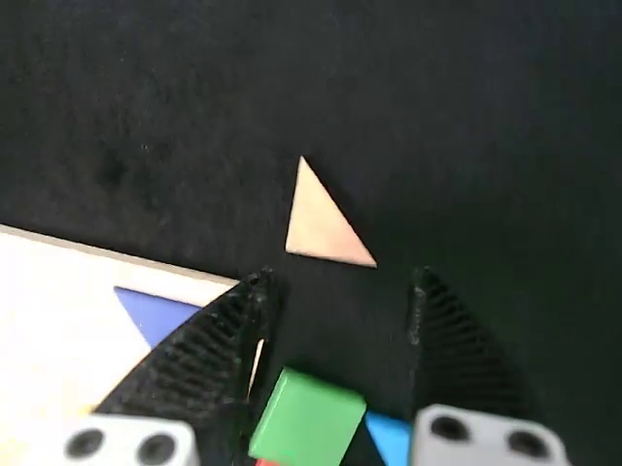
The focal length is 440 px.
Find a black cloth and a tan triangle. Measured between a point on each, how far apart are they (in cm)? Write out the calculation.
Black cloth: pixel (466, 97), depth ≈ 17.2 cm
Tan triangle: pixel (325, 225), depth ≈ 16.5 cm
Gap across the image ≈ 7.4 cm
Depth gap = 17.2 - 16.5 = 0.7 cm
Straight-line distance = sqrt(gap across the image^2 + depth gap^2) = sqrt(7.4^2 + 0.7^2) = 7.4 cm
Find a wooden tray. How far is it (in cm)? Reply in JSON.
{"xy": [68, 301], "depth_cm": 17.3}
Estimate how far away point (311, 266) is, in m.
0.18
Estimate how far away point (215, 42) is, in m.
0.17
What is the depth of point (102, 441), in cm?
7.4
